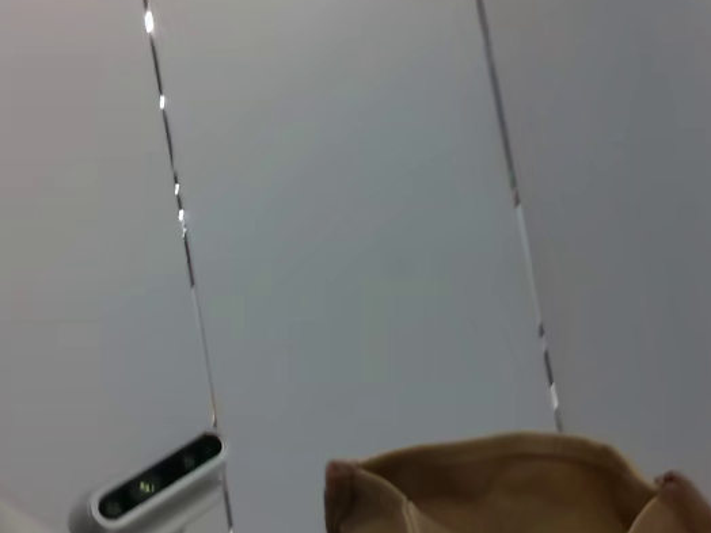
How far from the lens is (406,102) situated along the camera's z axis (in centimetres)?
98.5

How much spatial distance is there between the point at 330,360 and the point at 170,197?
0.829 ft

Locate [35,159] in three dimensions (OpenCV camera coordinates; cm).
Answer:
(-33.4, -11.2, 87.6)

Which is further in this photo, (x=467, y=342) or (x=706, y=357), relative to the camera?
(x=467, y=342)

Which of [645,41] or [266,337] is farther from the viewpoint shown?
[266,337]

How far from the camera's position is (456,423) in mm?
958

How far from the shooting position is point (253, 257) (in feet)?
3.02

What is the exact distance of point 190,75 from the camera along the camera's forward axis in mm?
927

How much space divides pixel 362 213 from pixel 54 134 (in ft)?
1.12

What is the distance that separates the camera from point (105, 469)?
85.8 cm

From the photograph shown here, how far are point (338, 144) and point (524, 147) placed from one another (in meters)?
0.22

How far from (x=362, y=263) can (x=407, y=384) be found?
0.491ft

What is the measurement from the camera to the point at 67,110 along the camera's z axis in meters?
0.89

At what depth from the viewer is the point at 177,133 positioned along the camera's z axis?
91.6cm

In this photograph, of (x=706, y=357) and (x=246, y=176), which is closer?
(x=706, y=357)

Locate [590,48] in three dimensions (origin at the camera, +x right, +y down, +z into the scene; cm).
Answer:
(23.8, -22.1, 84.0)

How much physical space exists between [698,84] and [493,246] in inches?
13.14

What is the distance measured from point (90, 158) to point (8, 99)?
3.90 inches

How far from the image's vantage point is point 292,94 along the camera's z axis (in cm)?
95.2

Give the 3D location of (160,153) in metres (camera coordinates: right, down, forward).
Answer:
(-0.213, -0.123, 0.908)

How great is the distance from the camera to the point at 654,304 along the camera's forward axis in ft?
2.64
